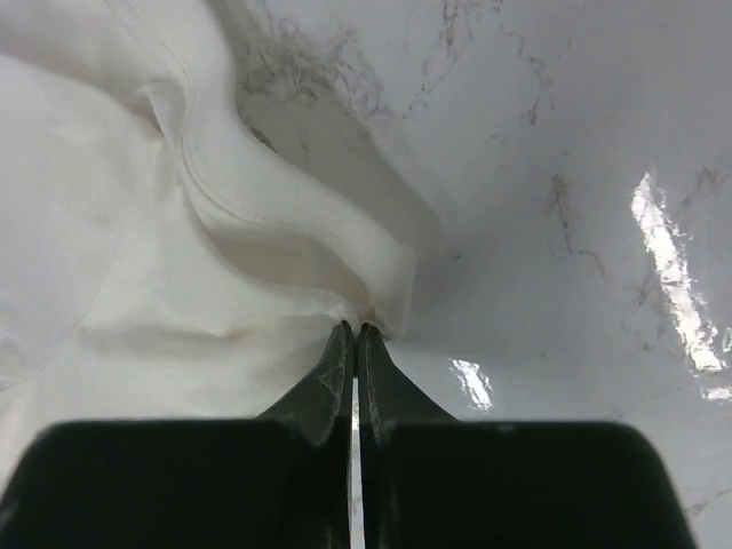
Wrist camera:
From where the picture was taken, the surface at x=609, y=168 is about 4.3 inches away.
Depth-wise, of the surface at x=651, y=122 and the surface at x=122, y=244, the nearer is the surface at x=651, y=122.
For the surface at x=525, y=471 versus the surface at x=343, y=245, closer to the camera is the surface at x=525, y=471.
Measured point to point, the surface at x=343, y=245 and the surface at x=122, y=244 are 4.1 inches apart.
